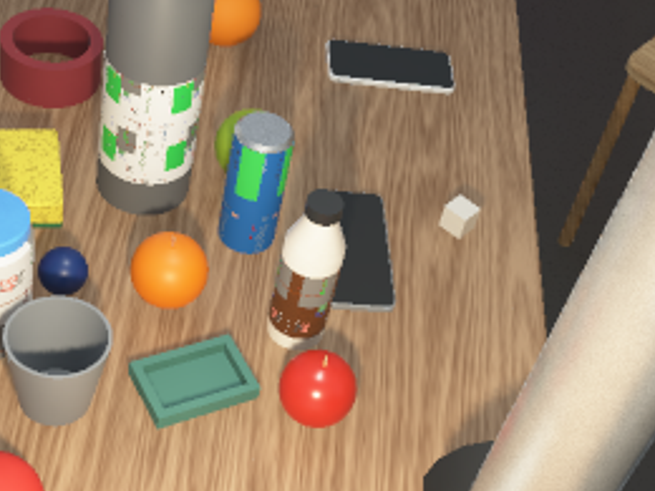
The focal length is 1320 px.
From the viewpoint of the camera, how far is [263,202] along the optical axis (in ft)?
3.826

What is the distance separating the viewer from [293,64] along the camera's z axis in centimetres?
142.9

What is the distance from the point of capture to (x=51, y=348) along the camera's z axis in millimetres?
1068

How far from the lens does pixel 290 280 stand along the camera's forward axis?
109.2 centimetres

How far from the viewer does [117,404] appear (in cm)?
107.3

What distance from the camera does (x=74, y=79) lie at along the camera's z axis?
1294 millimetres

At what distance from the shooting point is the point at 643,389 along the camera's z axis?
723 mm

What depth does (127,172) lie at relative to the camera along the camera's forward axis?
46.95 inches
